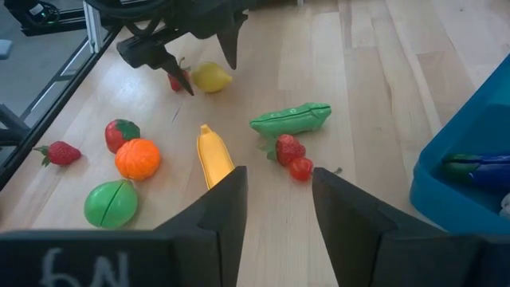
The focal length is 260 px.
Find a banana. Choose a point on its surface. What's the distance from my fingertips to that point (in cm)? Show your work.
Where the fingertips would meet: pixel (279, 187), depth ≈ 10.9 cm
Banana: pixel (213, 152), depth ≈ 28.4 cm
Forward = object depth - fingertip depth = 28.4 - 10.9 = 17.5 cm
Right of the fingertips ≈ -5.6 cm
Down from the fingertips ≈ -0.8 cm
Straight-line distance = √(forward² + right² + down²) = √(17.5² + (-5.6)² + (-0.8)²) = 18.4 cm
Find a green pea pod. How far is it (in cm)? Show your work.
Location: (292, 120)
Edges: (265, 138), (326, 104)
Apparent span = √((326 - 265)² + (138 - 104)²) = 70 px
Real span ≈ 8.1 cm
Depth = focal length × real span / apparent span = 260 × 8.1 / 70 = 30.1 cm
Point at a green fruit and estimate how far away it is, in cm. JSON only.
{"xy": [112, 199], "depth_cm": 26.2}
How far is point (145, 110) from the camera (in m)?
0.401
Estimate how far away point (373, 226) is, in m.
0.063
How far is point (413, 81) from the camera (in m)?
0.328
